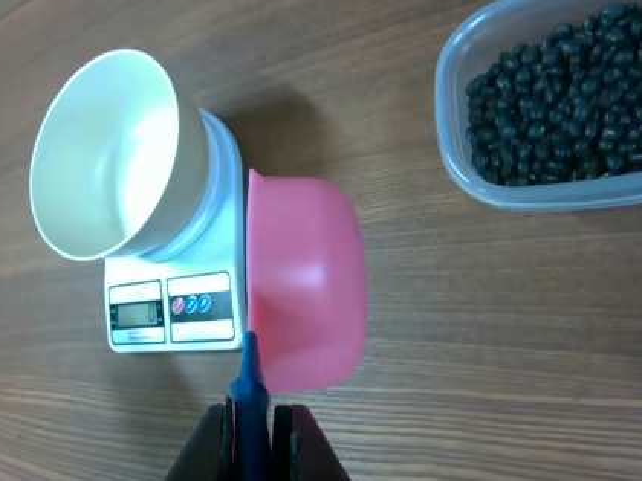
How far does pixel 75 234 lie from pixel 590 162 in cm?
36.8

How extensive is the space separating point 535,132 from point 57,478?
1.706 ft

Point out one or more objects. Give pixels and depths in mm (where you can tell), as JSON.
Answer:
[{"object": "pink scoop", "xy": [303, 286], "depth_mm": 124}, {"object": "white scale", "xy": [171, 306], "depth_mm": 413}, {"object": "white bowl", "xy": [107, 154], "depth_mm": 437}, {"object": "clear plastic tub", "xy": [448, 87]}]

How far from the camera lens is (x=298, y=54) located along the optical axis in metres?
0.424

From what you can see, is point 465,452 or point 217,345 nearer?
point 465,452

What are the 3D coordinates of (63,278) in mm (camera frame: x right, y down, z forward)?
(-282, 42, 510)

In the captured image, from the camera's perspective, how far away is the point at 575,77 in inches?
11.28

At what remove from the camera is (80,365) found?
47.9 cm

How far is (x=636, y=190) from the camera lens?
0.242 meters

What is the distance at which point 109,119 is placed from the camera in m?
0.427

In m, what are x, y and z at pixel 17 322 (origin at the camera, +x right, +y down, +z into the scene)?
(-0.352, 0.096, 0.533)

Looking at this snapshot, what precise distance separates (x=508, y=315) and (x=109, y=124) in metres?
0.358

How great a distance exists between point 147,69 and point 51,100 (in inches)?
11.10

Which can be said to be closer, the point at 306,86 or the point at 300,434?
the point at 300,434

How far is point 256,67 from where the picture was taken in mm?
442

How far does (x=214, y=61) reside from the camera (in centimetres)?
46.5

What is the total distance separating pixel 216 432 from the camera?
0.077 metres

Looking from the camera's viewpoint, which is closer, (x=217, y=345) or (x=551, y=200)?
(x=551, y=200)
